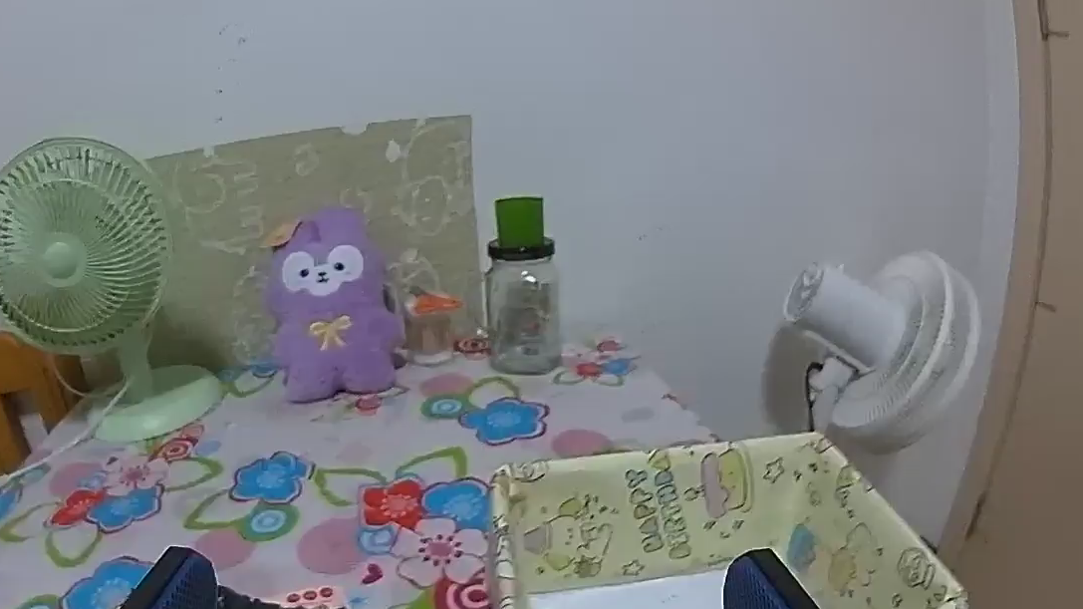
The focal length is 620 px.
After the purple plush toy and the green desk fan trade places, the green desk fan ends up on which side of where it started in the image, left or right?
right
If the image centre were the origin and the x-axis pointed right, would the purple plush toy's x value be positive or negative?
negative
